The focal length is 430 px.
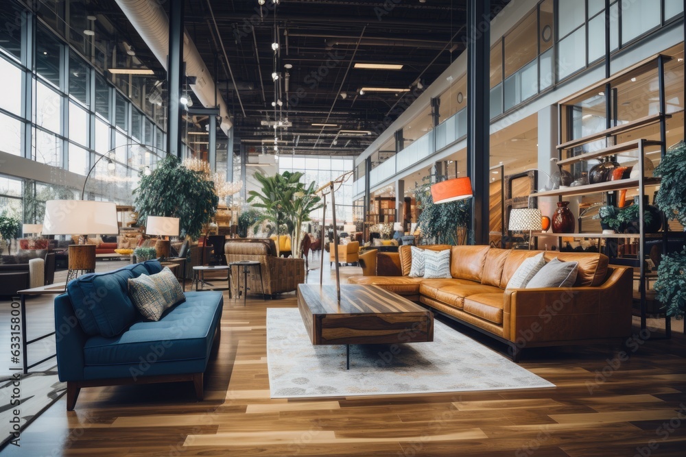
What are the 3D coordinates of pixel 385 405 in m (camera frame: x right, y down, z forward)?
(0.24, 1.02, 2.49)

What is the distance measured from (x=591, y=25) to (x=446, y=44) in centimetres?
379

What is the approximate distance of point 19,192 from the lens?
8.84m

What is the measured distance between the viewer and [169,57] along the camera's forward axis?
7.51 metres

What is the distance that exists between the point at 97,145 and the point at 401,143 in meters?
11.2

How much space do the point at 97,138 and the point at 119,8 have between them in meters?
3.51

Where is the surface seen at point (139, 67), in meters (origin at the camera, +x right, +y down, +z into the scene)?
(-5.91, -4.68, 12.48)

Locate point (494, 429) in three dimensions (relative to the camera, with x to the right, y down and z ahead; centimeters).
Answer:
(78, 103, 219)

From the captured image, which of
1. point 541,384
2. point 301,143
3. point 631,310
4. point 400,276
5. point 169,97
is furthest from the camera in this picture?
point 301,143

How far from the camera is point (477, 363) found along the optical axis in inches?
129

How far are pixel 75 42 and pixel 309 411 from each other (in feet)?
36.2

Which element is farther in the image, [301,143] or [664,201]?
[301,143]

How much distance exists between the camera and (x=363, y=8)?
9.44m

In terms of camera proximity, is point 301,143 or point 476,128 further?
point 301,143

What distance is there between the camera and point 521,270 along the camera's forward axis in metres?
3.96

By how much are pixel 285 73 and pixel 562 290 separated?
1065 centimetres

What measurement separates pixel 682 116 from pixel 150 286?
28.6 ft

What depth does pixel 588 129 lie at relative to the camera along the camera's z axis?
25.9ft

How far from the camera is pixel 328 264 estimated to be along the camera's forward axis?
1362 centimetres

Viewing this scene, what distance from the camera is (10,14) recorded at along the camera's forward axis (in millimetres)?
8055

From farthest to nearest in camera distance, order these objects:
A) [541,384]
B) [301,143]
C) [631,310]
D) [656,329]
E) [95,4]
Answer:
1. [301,143]
2. [95,4]
3. [656,329]
4. [631,310]
5. [541,384]

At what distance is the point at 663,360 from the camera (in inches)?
133

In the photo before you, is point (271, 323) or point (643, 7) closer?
point (271, 323)
